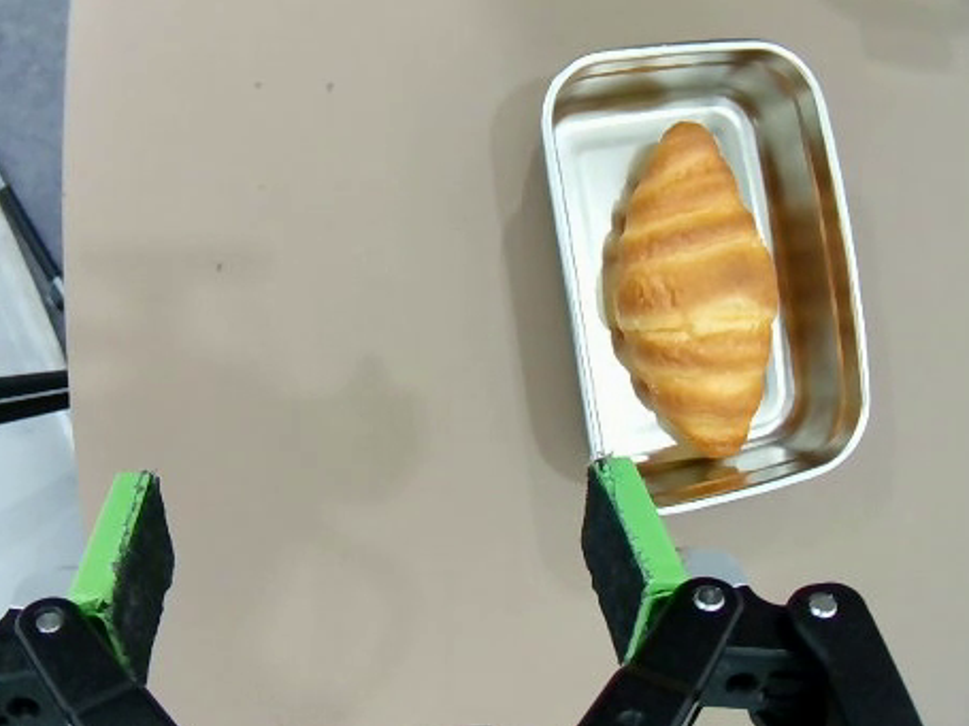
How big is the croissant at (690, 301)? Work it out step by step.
Physical size ≈ 12.4 cm
Opposite edges: (669, 428), (716, 146)
Size in pixels = √((716 − 669)² + (428 − 146)²) = 286 px
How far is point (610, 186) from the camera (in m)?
0.34
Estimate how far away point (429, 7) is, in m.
0.35
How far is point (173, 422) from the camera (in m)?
0.34
